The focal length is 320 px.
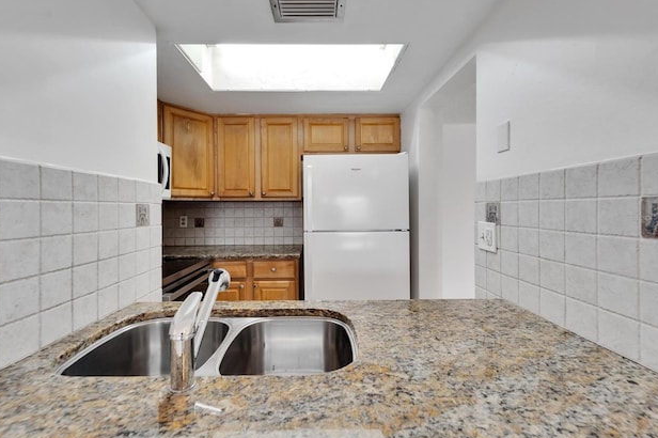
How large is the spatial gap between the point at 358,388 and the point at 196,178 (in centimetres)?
243

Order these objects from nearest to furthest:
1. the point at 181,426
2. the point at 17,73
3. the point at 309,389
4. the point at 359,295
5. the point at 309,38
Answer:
the point at 181,426
the point at 309,389
the point at 17,73
the point at 309,38
the point at 359,295

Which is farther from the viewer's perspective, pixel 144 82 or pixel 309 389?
pixel 144 82

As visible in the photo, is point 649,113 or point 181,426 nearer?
point 181,426

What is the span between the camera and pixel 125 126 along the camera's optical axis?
3.90ft

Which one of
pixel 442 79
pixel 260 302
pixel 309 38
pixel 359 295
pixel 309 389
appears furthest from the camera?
pixel 359 295

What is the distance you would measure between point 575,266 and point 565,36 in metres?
0.66

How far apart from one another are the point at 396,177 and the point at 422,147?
29cm

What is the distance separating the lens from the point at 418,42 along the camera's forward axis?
158 centimetres

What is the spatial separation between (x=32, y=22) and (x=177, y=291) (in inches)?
51.5

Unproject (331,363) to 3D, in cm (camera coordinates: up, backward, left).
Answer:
(-49, -109, -1)

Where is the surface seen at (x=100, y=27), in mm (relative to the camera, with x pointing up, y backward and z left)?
(626, -1045, 744)

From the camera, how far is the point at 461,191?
2377 millimetres

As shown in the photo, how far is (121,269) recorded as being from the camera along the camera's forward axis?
3.68ft

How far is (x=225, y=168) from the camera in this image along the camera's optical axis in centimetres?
280

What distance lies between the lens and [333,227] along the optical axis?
229cm

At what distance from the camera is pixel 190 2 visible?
1264mm

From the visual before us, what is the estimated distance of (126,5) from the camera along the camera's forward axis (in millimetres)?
1185

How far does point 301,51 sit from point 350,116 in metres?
0.76

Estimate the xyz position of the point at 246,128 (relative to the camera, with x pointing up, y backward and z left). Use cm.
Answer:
(79, -280, 72)

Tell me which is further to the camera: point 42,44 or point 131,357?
point 131,357

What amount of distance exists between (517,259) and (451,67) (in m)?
1.12

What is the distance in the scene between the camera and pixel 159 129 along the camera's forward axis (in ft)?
7.79
